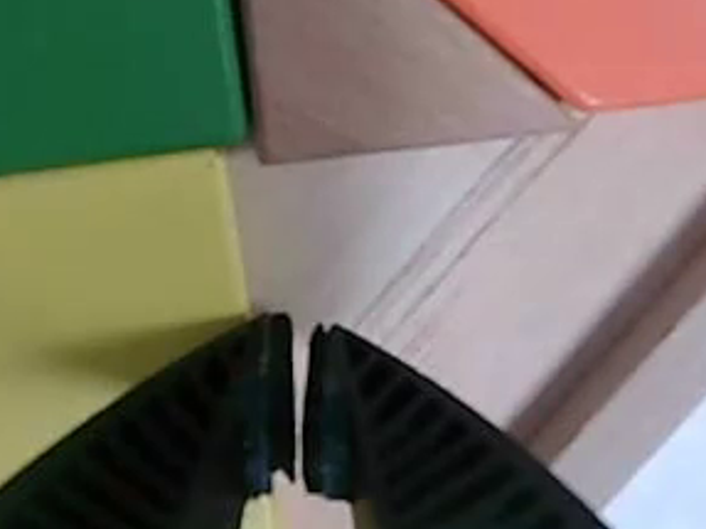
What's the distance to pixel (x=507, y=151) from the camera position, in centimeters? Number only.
12.8
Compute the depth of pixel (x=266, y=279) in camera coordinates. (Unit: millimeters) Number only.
129
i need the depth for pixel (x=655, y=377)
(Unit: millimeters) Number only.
133
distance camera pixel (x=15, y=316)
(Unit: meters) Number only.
0.124
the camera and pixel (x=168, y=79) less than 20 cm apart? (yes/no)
Yes
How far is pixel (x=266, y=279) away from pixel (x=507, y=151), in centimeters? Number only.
3.2
